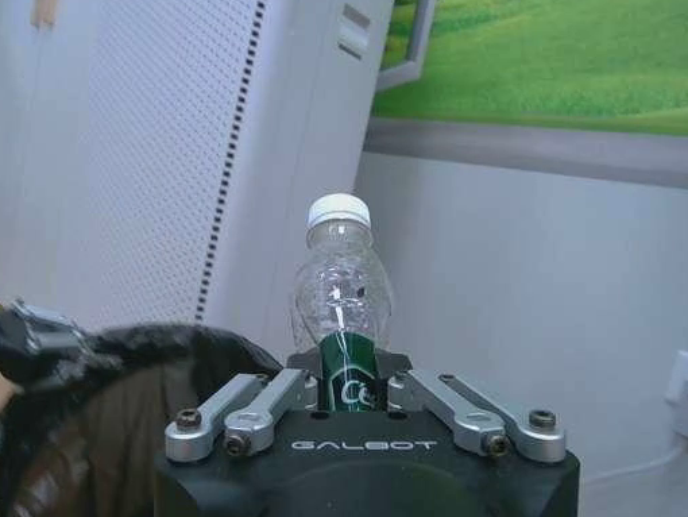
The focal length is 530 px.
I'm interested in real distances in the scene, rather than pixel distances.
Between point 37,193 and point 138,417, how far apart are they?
1108 millimetres

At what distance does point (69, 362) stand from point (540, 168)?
2.936ft

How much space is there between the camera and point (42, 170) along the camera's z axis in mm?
1299

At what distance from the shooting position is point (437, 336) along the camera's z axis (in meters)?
1.14

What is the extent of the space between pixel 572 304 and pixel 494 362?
0.627 ft

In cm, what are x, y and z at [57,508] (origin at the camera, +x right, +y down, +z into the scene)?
(-21.5, 18.7, 38.7)

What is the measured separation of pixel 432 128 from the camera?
1.17 meters

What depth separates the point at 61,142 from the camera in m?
1.24

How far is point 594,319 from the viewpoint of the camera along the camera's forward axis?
95.1 cm

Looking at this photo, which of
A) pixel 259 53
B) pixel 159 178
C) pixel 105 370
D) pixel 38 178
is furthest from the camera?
pixel 38 178

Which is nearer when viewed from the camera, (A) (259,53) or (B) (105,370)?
(B) (105,370)

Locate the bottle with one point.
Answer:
[339, 296]

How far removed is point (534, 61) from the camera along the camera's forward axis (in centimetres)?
103.3

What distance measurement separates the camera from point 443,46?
3.815 feet

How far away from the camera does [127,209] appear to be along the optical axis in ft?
3.07

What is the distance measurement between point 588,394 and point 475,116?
0.58 meters

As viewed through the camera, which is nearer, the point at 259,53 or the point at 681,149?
the point at 259,53

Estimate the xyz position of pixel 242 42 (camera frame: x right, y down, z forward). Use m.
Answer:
(-0.150, -0.319, 0.761)
